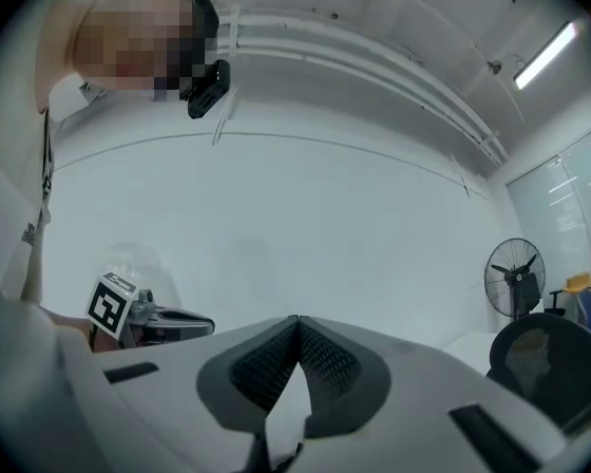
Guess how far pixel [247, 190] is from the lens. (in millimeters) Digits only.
794

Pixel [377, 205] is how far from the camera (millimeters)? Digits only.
921

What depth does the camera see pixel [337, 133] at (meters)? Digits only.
1.049

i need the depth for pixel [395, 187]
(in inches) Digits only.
39.7

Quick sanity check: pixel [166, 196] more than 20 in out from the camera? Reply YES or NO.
YES.

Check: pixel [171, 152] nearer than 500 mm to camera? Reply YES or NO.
NO.

